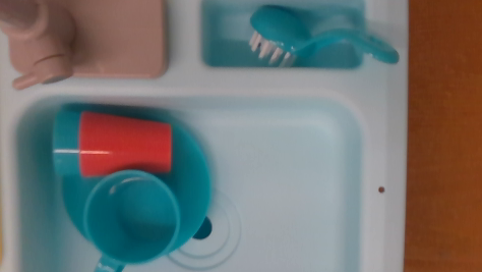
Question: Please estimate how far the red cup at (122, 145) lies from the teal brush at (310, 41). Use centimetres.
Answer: 12.8 centimetres.

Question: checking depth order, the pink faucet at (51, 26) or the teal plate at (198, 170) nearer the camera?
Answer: The pink faucet.

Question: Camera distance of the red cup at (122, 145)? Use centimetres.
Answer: 37.8 centimetres.

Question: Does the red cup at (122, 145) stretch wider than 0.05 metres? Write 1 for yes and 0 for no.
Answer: 0

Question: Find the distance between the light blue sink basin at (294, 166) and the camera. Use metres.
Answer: 0.419 metres.

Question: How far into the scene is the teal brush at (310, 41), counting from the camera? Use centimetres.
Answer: 35.4 centimetres.

